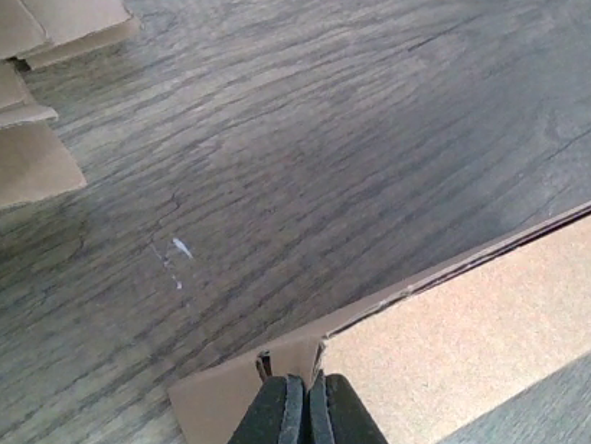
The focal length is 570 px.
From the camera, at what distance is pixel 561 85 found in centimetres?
37.3

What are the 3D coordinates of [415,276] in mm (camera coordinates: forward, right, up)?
(280, 60, -27)

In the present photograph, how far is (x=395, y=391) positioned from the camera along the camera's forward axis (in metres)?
0.11

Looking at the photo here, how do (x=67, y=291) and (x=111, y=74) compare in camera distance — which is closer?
(x=67, y=291)

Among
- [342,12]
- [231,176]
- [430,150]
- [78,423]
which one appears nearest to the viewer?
[78,423]

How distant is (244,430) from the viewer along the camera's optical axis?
72 mm

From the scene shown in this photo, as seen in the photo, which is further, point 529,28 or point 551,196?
point 529,28

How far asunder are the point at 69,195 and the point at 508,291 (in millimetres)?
191

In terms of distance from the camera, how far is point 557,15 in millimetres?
401

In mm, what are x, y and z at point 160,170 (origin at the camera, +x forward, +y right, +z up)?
(265, -63, 24)

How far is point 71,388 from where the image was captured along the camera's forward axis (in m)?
0.22

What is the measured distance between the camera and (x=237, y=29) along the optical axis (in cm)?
31.0

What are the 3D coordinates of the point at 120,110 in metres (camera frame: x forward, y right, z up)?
(0.270, -0.084, 0.054)

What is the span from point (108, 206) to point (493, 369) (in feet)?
0.60

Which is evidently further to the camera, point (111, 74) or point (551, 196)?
point (551, 196)

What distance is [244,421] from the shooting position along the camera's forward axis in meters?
0.07

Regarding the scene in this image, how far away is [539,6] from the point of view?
1.311ft

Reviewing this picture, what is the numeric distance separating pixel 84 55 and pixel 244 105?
8.2cm

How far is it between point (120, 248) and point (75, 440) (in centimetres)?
7.7

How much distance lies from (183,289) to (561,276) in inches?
6.26

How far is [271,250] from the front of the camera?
266 mm

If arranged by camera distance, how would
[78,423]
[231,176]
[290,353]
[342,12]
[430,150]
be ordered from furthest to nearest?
[342,12]
[430,150]
[231,176]
[78,423]
[290,353]

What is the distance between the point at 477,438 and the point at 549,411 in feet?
0.15
